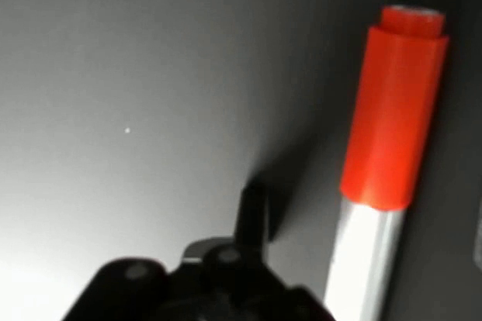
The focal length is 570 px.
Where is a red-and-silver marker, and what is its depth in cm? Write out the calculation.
Pixel: (405, 46)
Edge pixels: (344, 164), (417, 178)
Size in the image = √((417 − 344)² + (178 − 164)²) = 74 px
Actual size ≈ 1.8 cm
Depth = focal length × actual size / size in the image = 570 × 1.8 / 74 = 13.9 cm
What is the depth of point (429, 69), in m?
0.129
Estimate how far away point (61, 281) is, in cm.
17.6
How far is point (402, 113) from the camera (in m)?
0.133
